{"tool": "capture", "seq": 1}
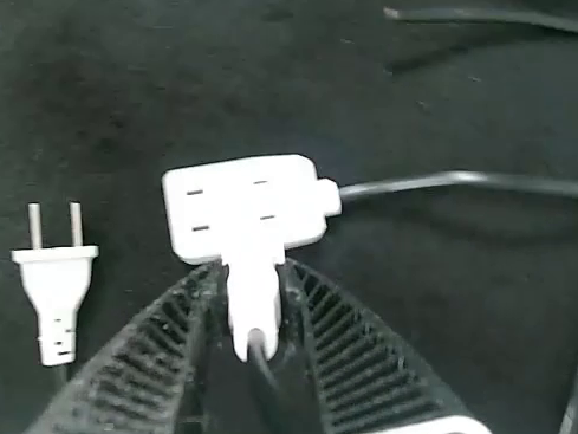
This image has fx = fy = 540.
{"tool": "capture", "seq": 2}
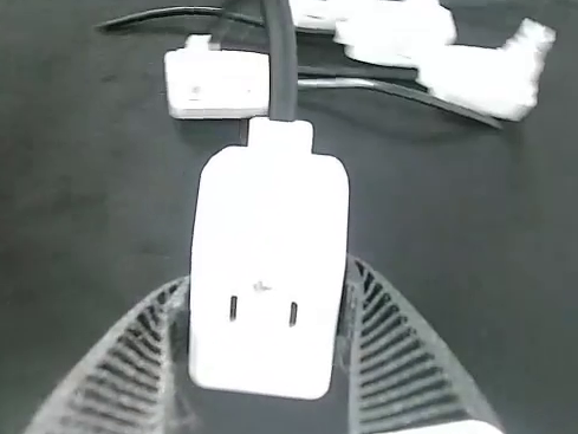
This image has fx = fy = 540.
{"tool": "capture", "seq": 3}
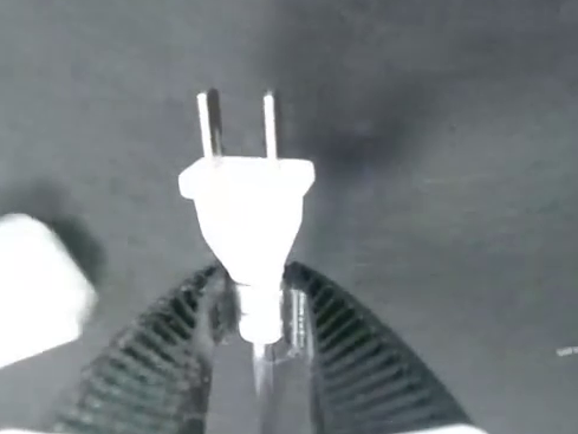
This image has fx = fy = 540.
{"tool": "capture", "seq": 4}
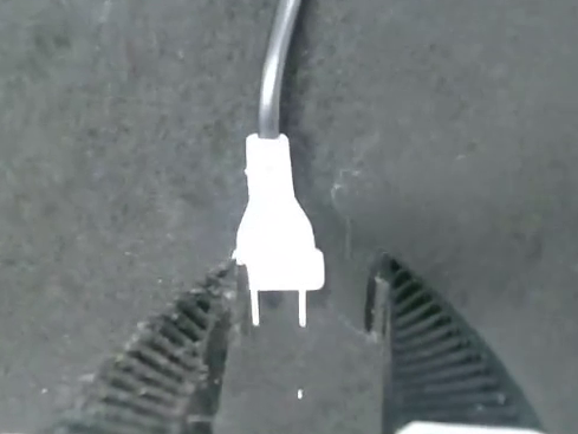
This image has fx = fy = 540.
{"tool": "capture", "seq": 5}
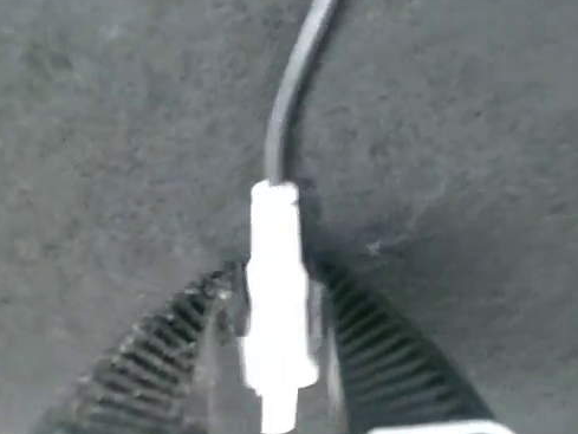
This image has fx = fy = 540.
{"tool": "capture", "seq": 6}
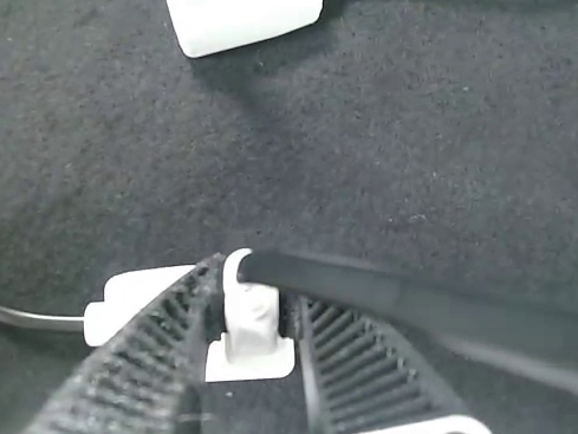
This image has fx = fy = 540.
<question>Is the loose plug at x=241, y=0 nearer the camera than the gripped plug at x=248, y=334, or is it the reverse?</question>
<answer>The gripped plug.</answer>
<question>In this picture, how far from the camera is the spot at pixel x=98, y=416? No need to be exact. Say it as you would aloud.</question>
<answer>Three inches.</answer>
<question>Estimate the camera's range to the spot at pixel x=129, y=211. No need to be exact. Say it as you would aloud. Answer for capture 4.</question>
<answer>Five inches.</answer>
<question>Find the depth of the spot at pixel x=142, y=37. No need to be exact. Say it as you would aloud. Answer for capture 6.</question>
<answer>Seven inches.</answer>
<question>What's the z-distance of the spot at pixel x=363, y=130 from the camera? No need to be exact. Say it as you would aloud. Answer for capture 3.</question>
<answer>Five inches.</answer>
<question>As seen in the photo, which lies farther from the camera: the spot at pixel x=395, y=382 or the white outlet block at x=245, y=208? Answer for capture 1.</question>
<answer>The white outlet block at x=245, y=208.</answer>
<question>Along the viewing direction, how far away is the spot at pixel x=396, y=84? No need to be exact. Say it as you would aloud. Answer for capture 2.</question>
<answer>Twelve inches.</answer>
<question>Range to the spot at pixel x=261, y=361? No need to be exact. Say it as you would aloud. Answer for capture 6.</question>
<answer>Five inches.</answer>
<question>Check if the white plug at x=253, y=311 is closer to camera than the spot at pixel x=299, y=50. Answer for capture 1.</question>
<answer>Yep.</answer>
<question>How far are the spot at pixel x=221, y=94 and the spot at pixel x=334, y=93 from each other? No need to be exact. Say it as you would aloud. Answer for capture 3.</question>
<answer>One inch.</answer>
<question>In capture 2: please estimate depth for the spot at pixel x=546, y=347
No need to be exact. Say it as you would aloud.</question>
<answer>Ten inches.</answer>
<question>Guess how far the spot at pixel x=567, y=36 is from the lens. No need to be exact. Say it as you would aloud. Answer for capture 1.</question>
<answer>Eight inches.</answer>
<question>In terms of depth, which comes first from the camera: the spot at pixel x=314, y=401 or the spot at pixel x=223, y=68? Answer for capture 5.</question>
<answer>The spot at pixel x=223, y=68.</answer>
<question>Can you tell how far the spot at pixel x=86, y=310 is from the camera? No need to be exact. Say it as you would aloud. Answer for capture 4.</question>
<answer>Six inches.</answer>
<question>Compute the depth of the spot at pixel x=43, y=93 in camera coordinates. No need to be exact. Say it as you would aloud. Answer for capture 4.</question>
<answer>Five inches.</answer>
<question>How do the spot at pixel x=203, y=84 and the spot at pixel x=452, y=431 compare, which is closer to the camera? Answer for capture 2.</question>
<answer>The spot at pixel x=452, y=431.</answer>
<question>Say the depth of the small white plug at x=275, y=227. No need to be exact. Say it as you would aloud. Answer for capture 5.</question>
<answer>Four inches.</answer>
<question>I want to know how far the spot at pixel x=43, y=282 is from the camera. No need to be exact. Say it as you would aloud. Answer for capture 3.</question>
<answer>Six inches.</answer>
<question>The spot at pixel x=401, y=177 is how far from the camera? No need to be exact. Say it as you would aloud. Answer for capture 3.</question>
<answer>Five inches.</answer>
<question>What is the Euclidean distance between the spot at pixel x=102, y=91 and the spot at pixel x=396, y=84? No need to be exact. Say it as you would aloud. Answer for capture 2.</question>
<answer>Six inches.</answer>
